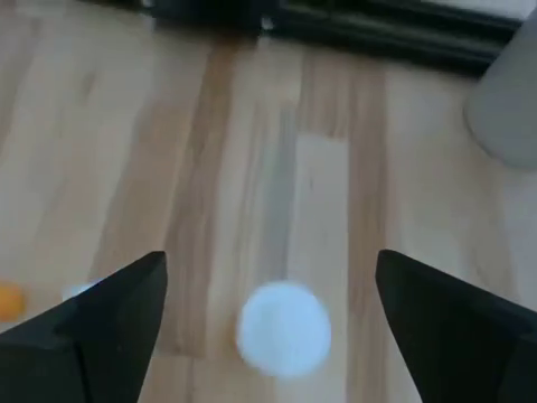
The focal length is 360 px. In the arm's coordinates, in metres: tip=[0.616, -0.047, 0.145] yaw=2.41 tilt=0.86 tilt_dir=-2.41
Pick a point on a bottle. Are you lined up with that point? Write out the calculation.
Bottle: pixel (282, 326)
Spot straight below the gripper: (214, 336)
Offset right in the image ≈ 0.026 m
Offset up in the image ≈ -0.005 m, after correcting for the viewing angle (in raw pixels, the point is above the landing spot)
Image right, in the arm's axes = (cos(yaw), sin(yaw)) = (cos(2.41), sin(2.41)) = (-0.744, 0.668)
Image up, in the arm's axes = (-sin(yaw), cos(yaw)) = (-0.668, -0.744)
Move = offset right × image right + offset up × image up = 0.026 × (-0.744, 0.668) + (-0.005) × (-0.668, -0.744) = (-0.016, 0.021) m
Target = tip + move = (0.616, -0.047) + (-0.016, 0.021) = (0.600, -0.026) m
Length of the move = √((-0.016)² + 0.021²) = 0.026 m
Lined up (within 0.02 m)? 0.026 ≥ 0.02, so no
